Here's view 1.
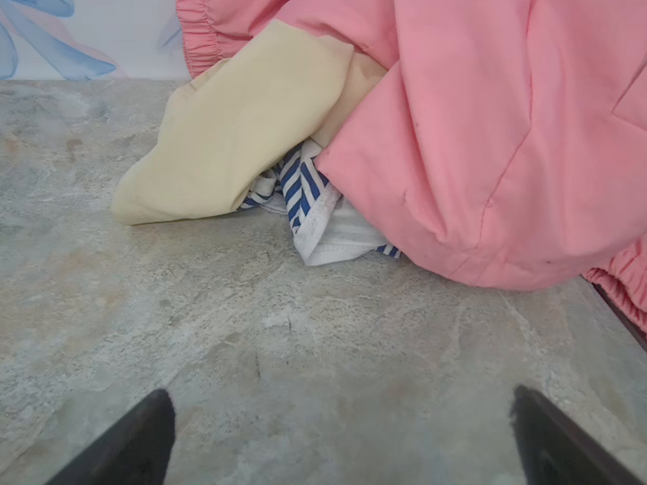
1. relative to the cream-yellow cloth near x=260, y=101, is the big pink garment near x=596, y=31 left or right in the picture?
right
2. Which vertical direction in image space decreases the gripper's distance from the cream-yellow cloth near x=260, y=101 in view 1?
up
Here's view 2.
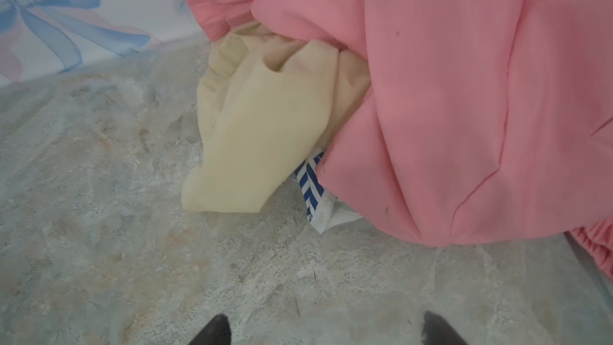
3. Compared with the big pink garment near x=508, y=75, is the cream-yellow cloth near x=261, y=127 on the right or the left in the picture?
left
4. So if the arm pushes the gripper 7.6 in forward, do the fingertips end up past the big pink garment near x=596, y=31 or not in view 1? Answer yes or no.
yes
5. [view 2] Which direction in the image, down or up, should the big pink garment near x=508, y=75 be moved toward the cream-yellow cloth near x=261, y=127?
down
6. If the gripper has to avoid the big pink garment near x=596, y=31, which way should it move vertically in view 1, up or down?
down
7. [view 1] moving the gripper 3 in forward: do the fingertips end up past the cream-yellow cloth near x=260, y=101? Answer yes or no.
no
